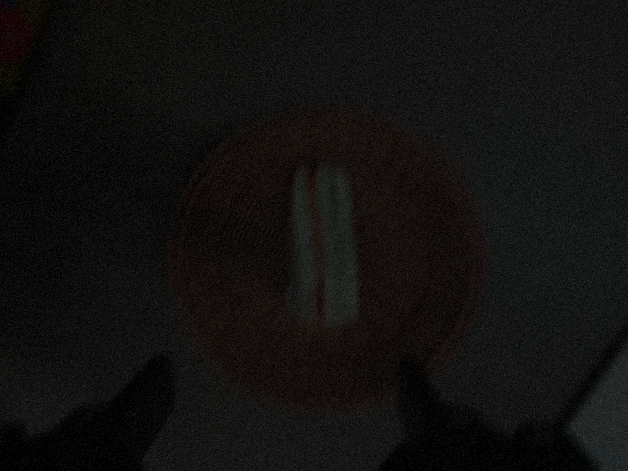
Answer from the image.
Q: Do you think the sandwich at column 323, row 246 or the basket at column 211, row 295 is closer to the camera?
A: The sandwich is the nearer one.
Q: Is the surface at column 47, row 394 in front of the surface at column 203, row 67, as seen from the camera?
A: no
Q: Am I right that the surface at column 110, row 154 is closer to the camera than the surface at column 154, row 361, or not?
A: no
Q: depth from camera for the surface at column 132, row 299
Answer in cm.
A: About 41.7 cm.
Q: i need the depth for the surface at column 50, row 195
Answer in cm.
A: The depth is 39.5 cm.
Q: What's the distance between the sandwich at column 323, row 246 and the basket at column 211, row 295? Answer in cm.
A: approx 14.9 cm
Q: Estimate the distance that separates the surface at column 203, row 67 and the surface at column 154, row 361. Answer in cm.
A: Roughly 31.3 cm.
